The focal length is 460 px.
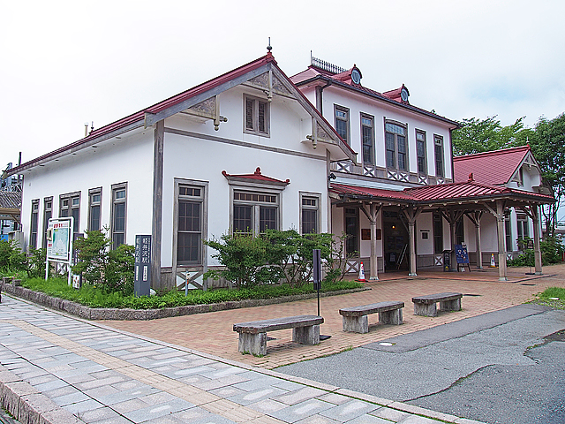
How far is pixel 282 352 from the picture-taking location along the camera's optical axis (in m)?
6.81

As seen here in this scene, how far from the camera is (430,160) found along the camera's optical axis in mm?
23234

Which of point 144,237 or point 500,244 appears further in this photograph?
point 500,244

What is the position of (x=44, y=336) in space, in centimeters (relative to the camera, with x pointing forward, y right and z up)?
(789, -411, -216)

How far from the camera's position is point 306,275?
14.4 m

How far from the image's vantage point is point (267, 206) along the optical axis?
45.0 ft

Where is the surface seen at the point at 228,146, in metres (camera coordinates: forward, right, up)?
(12.82, -1.53, 1.85)

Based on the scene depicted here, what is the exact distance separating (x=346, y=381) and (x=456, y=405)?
128 cm

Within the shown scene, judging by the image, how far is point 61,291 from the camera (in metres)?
11.5

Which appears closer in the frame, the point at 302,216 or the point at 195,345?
the point at 195,345

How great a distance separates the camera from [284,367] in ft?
19.5

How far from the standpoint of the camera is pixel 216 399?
465 cm

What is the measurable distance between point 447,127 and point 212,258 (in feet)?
56.7

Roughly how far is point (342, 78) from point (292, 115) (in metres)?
6.16

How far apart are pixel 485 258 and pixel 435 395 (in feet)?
77.4

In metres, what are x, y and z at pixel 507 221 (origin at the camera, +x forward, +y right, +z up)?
(27.80, 13.69, -0.56)

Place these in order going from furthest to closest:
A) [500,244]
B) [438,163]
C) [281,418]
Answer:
[438,163]
[500,244]
[281,418]

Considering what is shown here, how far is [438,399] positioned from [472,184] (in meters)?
16.2

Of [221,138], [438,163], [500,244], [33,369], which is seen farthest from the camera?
[438,163]

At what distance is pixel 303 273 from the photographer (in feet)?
45.4

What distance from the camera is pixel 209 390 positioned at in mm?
4934

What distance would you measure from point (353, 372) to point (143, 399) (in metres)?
2.53

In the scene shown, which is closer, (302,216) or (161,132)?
(161,132)
